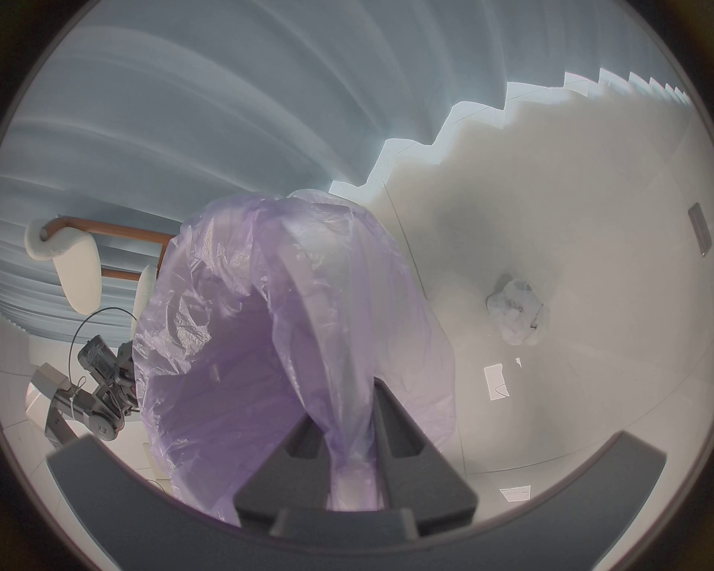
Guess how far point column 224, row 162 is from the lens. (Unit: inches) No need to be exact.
12 inches

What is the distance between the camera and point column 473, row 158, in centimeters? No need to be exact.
33 centimeters

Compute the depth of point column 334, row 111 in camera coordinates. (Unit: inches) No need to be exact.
12 inches

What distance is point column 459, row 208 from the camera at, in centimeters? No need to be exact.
35 centimeters

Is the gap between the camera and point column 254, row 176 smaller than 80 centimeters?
yes

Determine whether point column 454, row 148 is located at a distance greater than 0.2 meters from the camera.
yes

